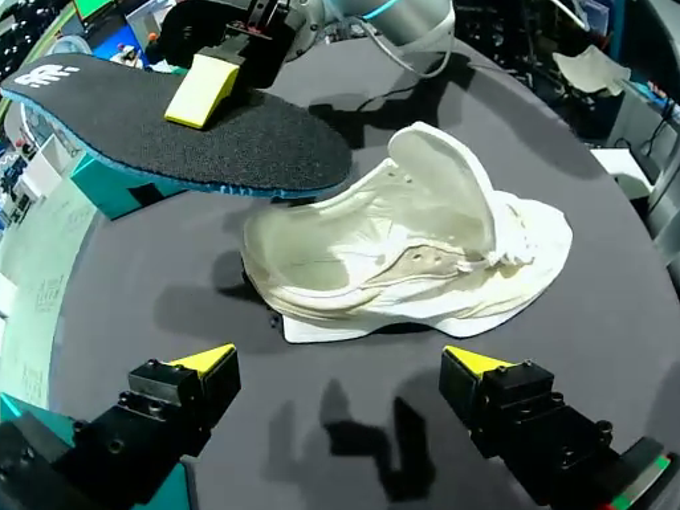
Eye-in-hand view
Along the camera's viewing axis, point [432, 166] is 15.7 cm out.
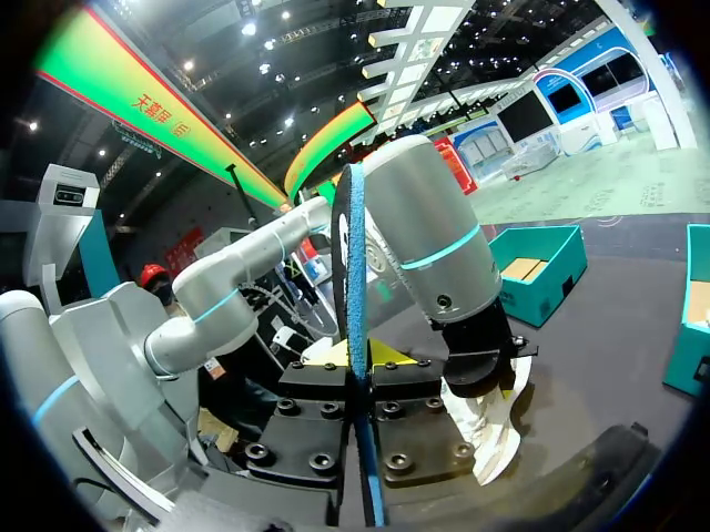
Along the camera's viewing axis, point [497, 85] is 631.9 cm out.
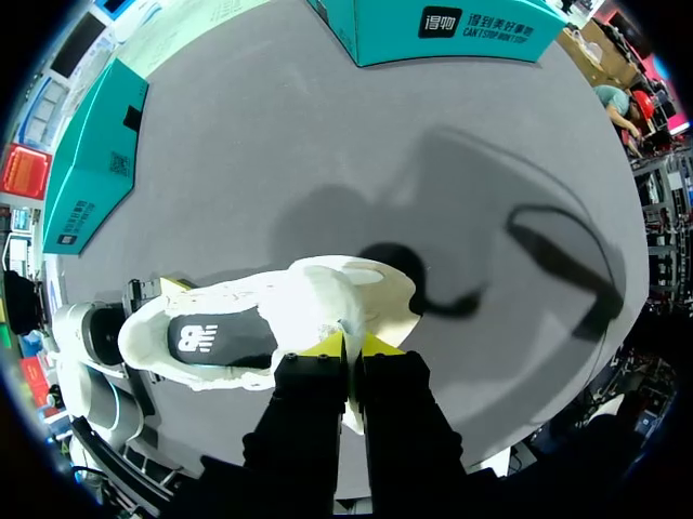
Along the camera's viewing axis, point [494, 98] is 21.7 cm out.
